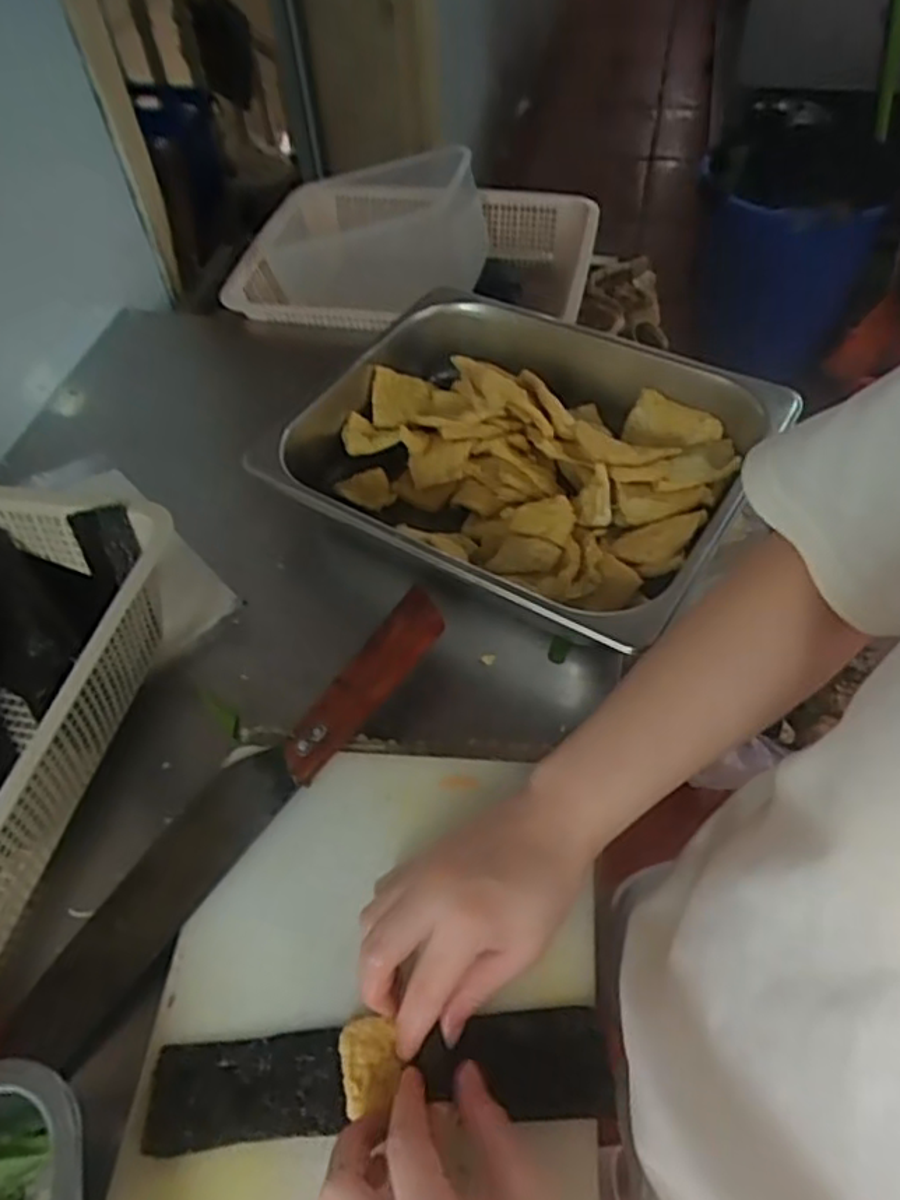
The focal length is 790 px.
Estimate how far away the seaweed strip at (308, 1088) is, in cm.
36.9
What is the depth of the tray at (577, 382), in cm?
59.7
